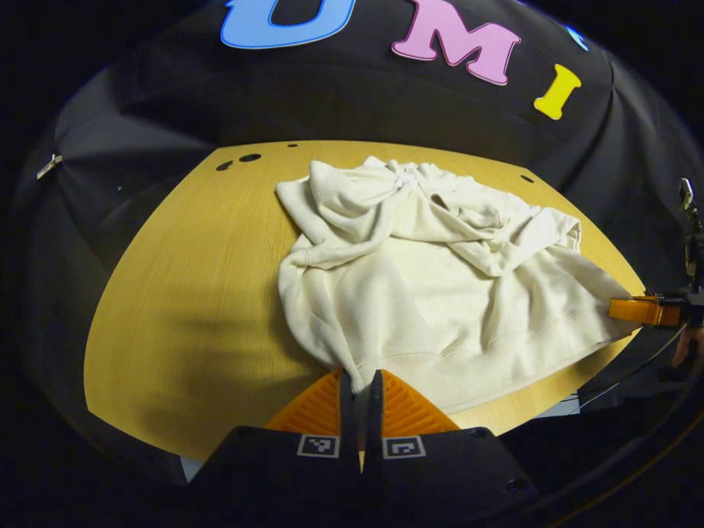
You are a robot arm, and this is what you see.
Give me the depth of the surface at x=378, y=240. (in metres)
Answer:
0.259 metres.
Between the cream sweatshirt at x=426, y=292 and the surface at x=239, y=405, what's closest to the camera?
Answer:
The surface at x=239, y=405.
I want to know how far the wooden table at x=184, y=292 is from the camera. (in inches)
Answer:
9.2 inches.
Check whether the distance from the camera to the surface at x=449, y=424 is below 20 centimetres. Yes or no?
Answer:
Yes.
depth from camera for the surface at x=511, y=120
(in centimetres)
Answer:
48.7 centimetres.
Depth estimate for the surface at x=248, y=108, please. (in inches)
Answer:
17.4 inches.
